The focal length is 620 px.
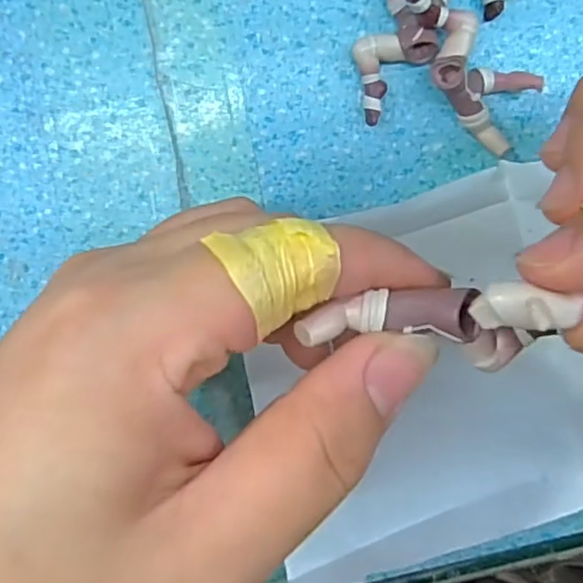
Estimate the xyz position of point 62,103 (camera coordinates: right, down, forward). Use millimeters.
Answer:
(-72, -60, 190)

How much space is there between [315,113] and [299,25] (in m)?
0.029

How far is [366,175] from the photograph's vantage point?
0.658 feet

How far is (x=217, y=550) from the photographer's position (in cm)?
11.7

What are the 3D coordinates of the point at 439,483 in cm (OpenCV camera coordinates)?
(5.1, 6.2, 22.9)

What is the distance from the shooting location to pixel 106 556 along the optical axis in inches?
4.34

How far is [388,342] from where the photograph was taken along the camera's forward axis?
12.8cm

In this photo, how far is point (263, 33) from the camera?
0.616ft

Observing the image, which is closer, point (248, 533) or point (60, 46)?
point (248, 533)

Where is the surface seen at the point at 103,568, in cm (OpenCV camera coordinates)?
(-2.9, 4.1, 11.0)

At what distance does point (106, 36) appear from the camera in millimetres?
185

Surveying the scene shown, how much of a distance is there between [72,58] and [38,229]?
5.5 cm

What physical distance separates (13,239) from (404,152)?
0.417 feet

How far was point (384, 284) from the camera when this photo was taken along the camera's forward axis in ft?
0.429

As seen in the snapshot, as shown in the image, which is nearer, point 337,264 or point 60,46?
point 337,264

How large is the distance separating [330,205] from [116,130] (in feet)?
0.237

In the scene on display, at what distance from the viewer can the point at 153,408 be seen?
0.358ft

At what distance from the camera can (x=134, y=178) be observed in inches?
7.72

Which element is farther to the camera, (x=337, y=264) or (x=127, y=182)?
(x=127, y=182)

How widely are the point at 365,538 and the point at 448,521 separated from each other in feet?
0.096
